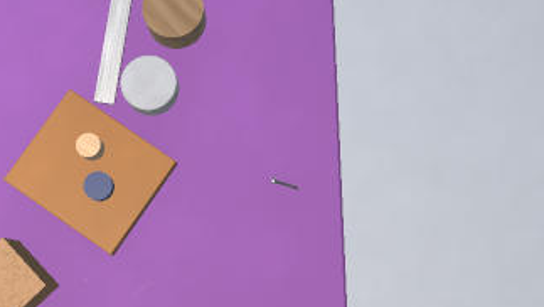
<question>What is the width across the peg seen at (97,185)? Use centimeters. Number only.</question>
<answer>2.0</answer>
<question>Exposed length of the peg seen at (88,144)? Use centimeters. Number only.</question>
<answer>1.9</answer>
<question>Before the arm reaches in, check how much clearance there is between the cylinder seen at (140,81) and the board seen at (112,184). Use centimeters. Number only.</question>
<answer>1.4</answer>
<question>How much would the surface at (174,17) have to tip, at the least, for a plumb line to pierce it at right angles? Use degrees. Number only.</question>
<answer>0</answer>
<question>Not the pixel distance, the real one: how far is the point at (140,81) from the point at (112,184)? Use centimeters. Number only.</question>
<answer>7.5</answer>
